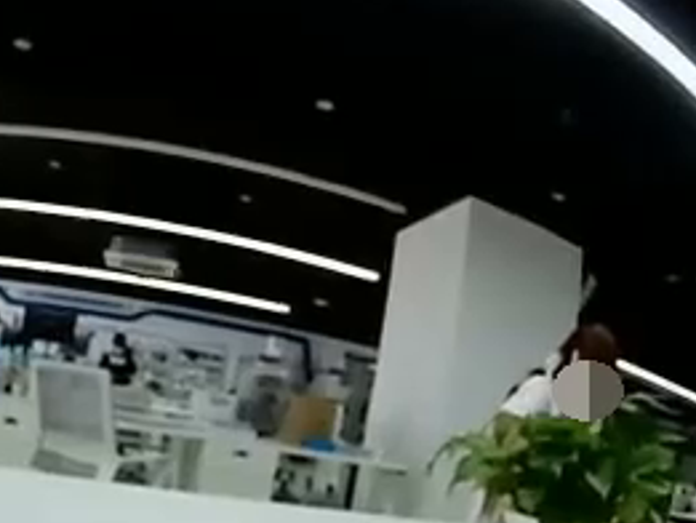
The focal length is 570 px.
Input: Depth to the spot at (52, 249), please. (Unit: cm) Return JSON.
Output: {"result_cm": 497.1}
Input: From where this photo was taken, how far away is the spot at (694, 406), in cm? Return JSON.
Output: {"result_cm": 405.6}
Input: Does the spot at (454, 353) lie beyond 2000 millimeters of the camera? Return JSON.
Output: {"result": true}
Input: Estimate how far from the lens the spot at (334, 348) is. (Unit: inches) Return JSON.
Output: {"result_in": 203.7}
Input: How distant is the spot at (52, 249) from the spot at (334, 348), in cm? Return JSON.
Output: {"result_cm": 289.5}
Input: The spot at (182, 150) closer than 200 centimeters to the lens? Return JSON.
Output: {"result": false}
